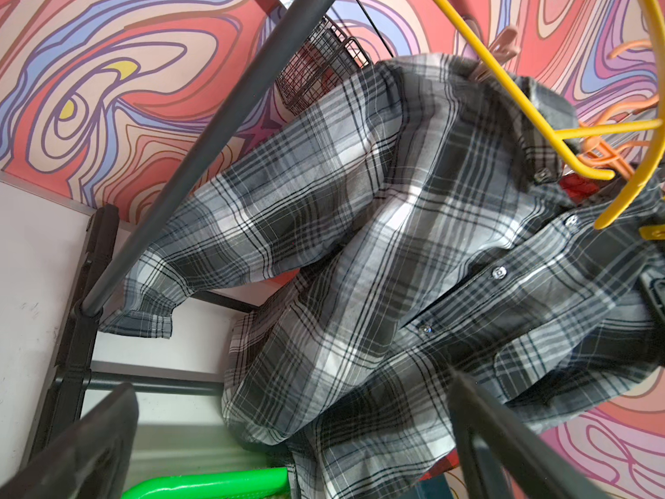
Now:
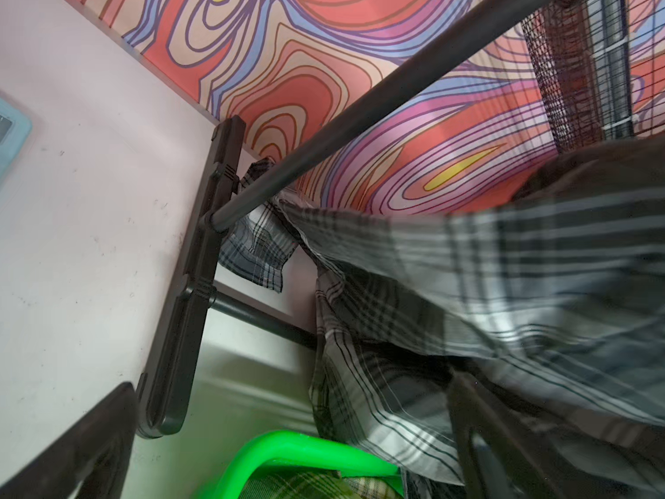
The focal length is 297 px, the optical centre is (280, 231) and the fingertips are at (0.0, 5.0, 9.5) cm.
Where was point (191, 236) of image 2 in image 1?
[63, 328]
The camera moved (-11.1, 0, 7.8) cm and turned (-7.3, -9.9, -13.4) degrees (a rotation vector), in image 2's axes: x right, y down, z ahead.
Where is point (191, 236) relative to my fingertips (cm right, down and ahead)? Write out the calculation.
Match in image 1: (63, 328)
Lens distortion: small
With the camera's turn undone = (63, 328) rotated by (7.3, 9.9, 13.4) degrees = (127, 240)
Shift in x = 127 − 191 = -64 px
Pixels from centre = 127 − 280 = -153 px
Depth = (focal length × move right − pixels from centre × move ahead) / shift = (297 × (-11.1) − (-153) × 7.8) / (-64) = (-3296.7 − (-1193.4)) / (-64) = -2103.3 / (-64) = 32.9 cm
Right of the camera = (x − centre x) × depth / focal length = (191 − 280) × 32.9 / 297 = -9.9 cm
Down from the camera = (y − centre y) × depth / focal length = (236 − 231) × 32.9 / 297 = 0.6 cm
Offset = (right, down, depth) − fingertips = (-9.9, 0.6, 32.9) − (0.0, 5.0, 9.5) = (-9.9, -4.4, 23.4) cm
Is that point where the fingertips would close? no
